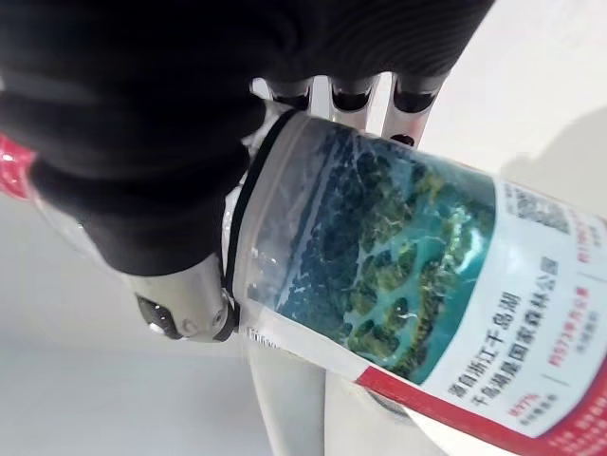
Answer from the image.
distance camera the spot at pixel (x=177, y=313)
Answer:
7.3 cm
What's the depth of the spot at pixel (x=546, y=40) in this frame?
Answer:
16.3 cm
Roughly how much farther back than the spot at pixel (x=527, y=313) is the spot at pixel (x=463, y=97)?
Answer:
16.7 cm
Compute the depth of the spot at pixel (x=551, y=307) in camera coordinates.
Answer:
6.4 cm
